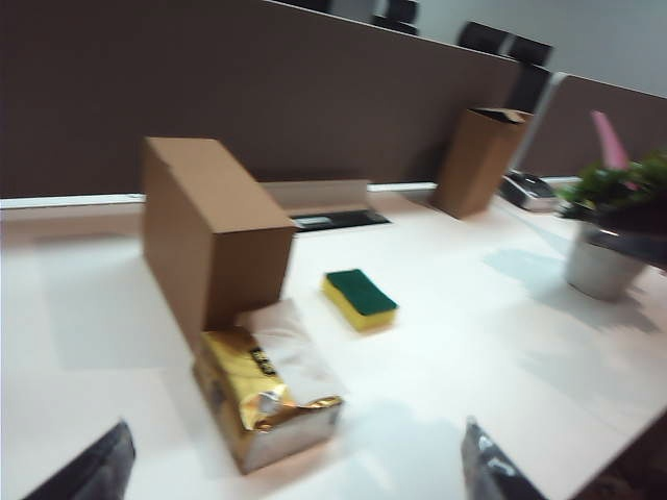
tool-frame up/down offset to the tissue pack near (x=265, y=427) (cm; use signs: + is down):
25
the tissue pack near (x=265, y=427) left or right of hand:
left
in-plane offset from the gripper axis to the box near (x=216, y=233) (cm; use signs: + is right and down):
-11, 12
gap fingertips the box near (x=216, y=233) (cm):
36
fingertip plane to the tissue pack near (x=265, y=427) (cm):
22
